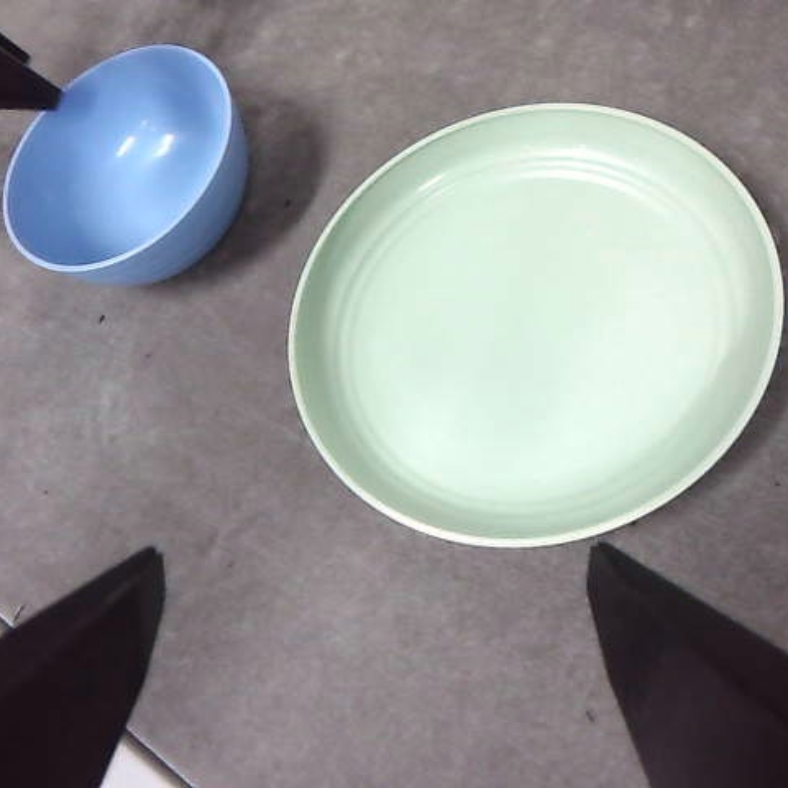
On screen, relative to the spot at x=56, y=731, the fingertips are higher.
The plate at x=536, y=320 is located 9 in from the end effector's fingertips.
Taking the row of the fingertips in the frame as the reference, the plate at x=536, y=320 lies above it.
